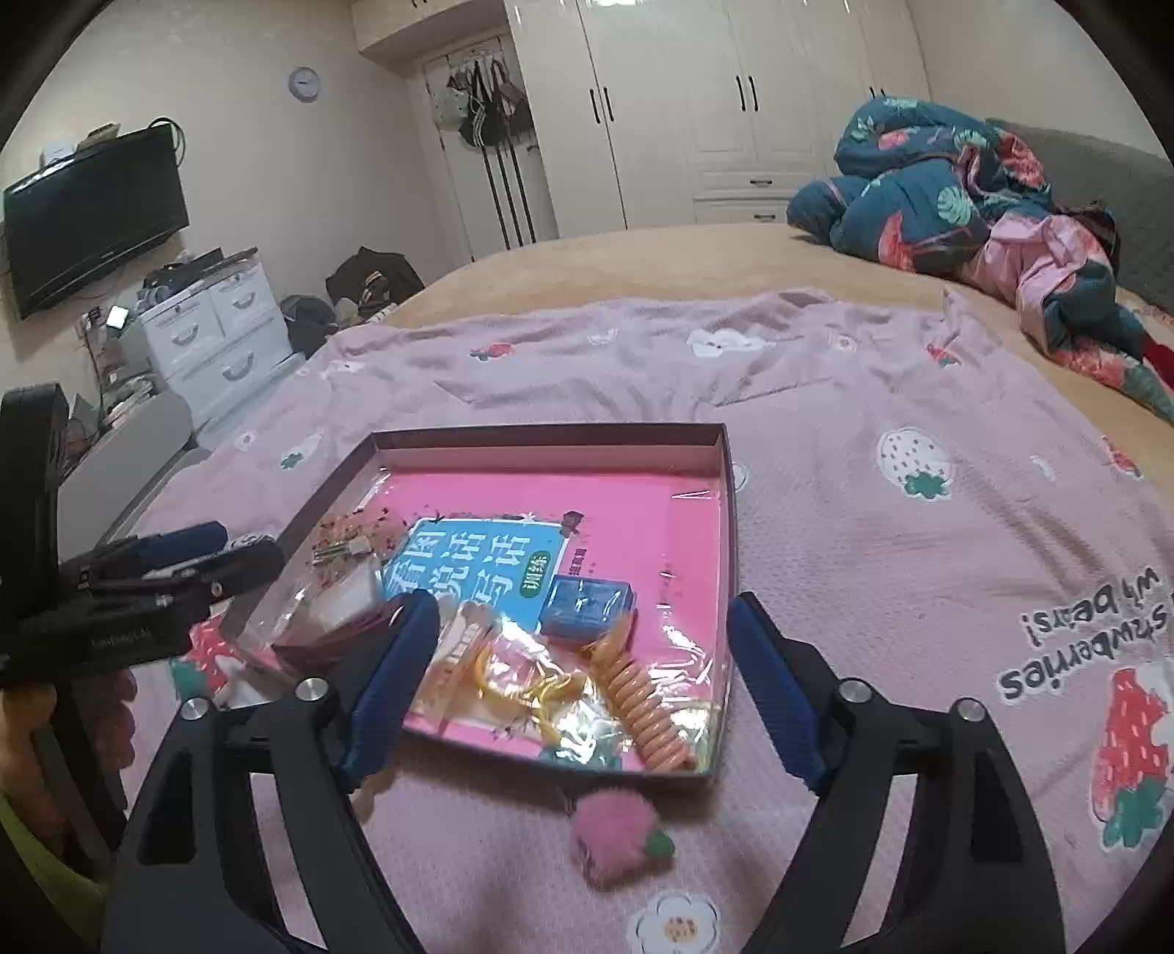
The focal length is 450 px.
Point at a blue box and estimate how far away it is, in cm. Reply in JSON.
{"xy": [580, 610], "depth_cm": 21.1}
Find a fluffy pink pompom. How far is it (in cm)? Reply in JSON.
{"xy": [617, 833], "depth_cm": 12.0}
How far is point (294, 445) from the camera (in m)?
0.457
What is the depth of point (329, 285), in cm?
185.2
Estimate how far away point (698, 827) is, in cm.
13.7
